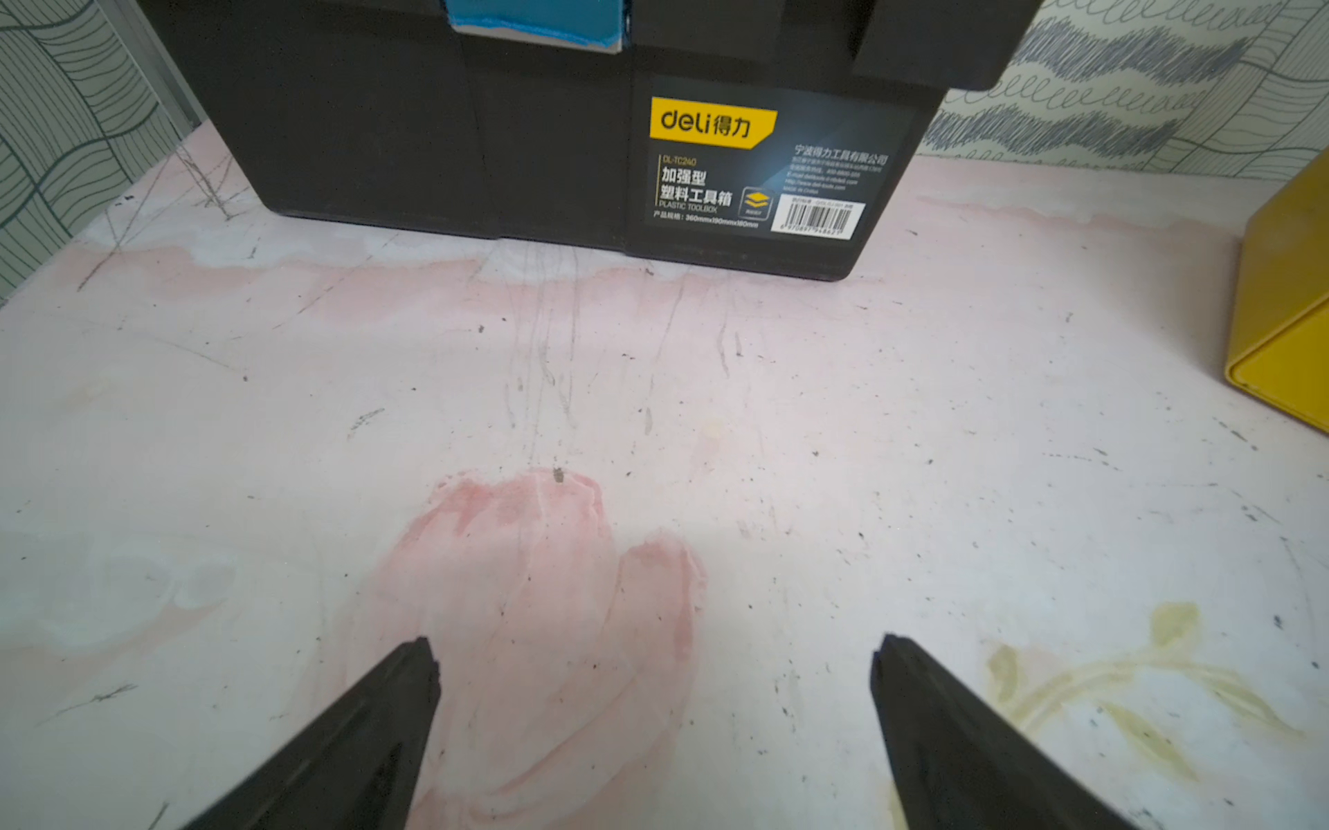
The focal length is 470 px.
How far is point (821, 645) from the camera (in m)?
0.155
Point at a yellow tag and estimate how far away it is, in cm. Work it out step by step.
Location: (694, 122)
Opposite edges: (651, 117), (772, 131)
Apparent span = sqrt((772 - 651)^2 + (131 - 117)^2) = 122 px
Actual span ≈ 5.3 cm
Distance from the camera = focal length * actual span / apparent span = 470 * 5.3 / 122 = 20.4 cm
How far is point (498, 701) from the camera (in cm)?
13.9
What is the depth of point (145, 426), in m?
0.182
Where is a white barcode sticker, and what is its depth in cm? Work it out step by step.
Location: (810, 217)
Opposite edges: (775, 212), (857, 222)
Apparent span = sqrt((857 - 775)^2 + (222 - 212)^2) = 83 px
Actual span ≈ 4.2 cm
Distance from the camera = focal length * actual span / apparent span = 470 * 4.2 / 83 = 23.8 cm
